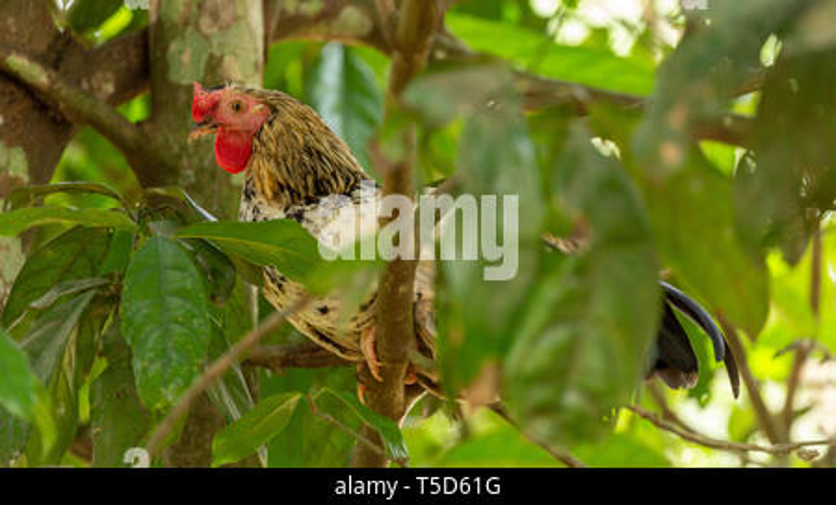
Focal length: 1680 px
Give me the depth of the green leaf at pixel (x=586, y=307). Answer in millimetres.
1053 millimetres
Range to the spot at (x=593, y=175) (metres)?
1.068 metres
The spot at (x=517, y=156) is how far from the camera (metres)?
1.069 metres
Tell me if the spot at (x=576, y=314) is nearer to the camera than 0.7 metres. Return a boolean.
false
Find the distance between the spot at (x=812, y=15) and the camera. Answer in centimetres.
106.2 centimetres
